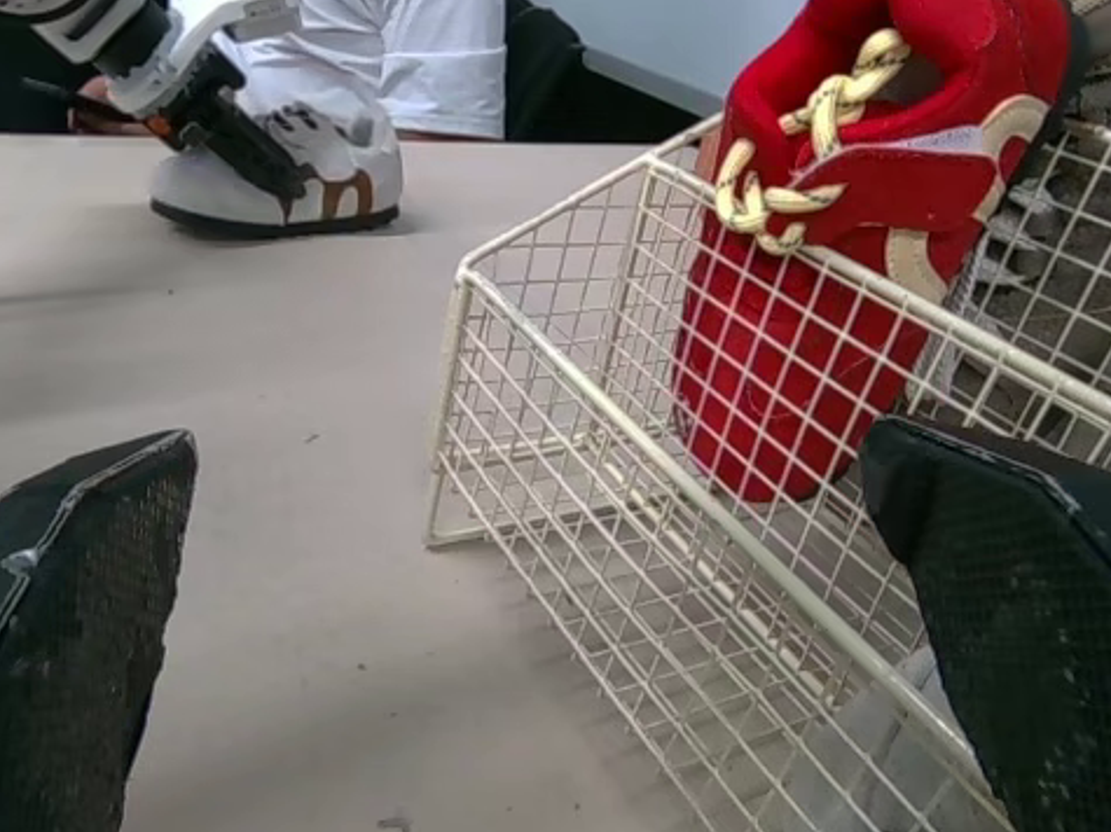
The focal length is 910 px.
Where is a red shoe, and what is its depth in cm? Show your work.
Location: (794, 358)
Edges: (722, 138), (956, 274)
Size in pixels = sqrt((956 - 722)^2 + (274 - 138)^2) = 271 px
True size: about 7.1 cm
Distance from the camera = focal length * true size / size in pixels = 910 * 7.1 / 271 = 23.8 cm
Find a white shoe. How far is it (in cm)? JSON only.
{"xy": [352, 164], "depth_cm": 55.0}
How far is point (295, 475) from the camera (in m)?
0.349
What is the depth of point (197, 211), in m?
0.520
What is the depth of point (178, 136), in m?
0.511
